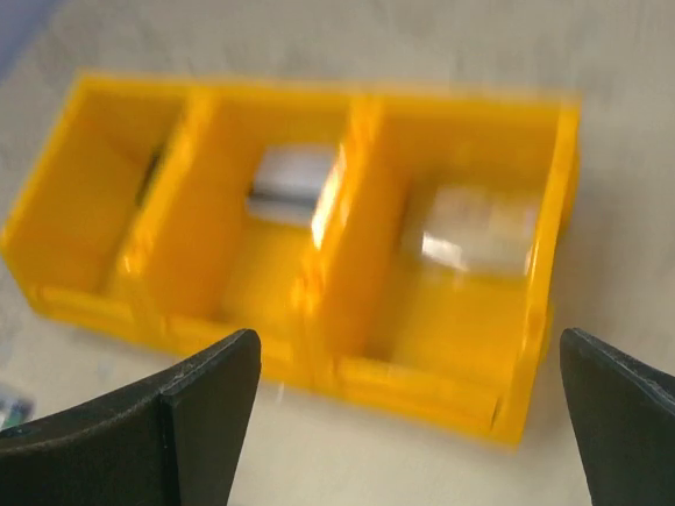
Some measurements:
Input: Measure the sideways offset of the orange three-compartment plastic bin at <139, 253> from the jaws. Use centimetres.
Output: 16.8 to the left
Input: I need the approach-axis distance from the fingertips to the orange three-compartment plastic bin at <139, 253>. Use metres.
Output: 0.129
